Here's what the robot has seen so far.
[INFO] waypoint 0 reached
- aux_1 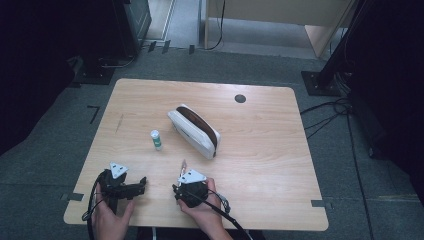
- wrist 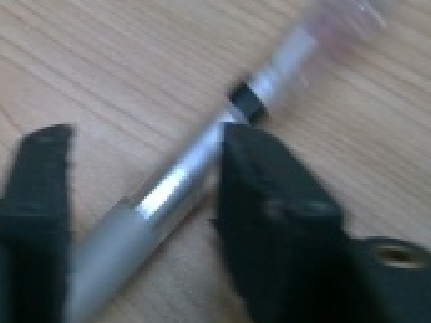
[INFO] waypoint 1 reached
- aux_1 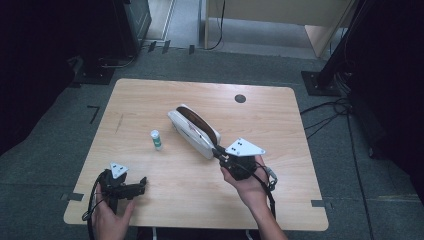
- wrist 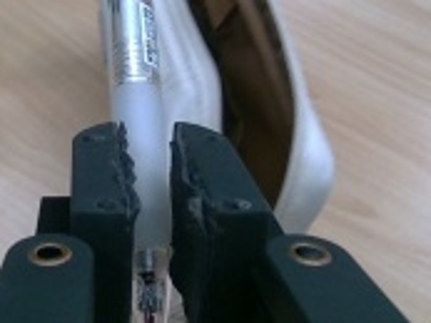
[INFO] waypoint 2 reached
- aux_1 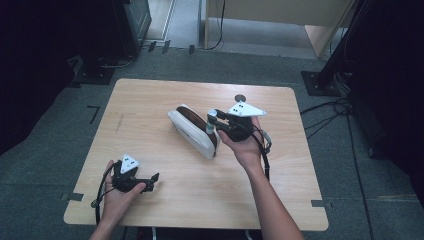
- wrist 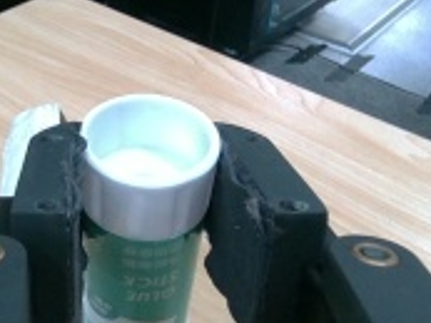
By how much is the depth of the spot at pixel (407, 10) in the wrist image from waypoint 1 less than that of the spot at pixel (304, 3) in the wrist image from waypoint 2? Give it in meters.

1.311 m

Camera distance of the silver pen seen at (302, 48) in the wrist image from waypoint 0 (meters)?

0.136 m

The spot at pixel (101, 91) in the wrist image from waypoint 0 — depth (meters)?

0.125 m

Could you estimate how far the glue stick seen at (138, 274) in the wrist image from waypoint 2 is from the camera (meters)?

0.098 m

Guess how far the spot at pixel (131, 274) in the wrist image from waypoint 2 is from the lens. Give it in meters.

0.098 m

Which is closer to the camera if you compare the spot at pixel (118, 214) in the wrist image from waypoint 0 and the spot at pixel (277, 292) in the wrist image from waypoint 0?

the spot at pixel (277, 292) in the wrist image from waypoint 0

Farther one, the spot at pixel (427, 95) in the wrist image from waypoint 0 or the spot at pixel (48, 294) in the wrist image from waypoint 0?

the spot at pixel (427, 95) in the wrist image from waypoint 0

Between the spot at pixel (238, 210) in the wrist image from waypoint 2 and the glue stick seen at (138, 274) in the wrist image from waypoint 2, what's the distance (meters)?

0.025 m

